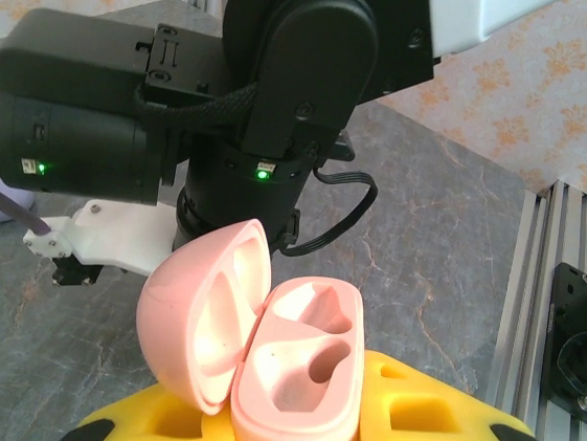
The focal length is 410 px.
the spot at (571,252) camera depth ... 53.5 cm
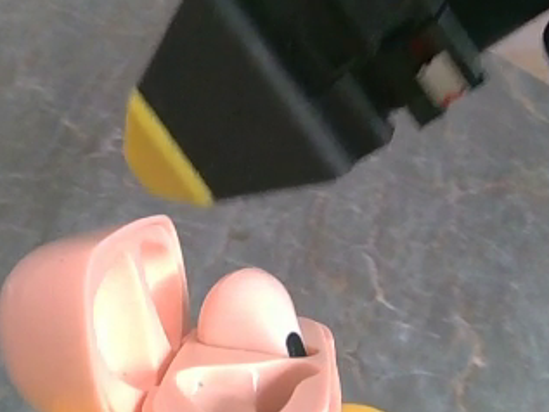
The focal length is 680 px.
the spot at (28,321) camera depth ... 6.8 cm
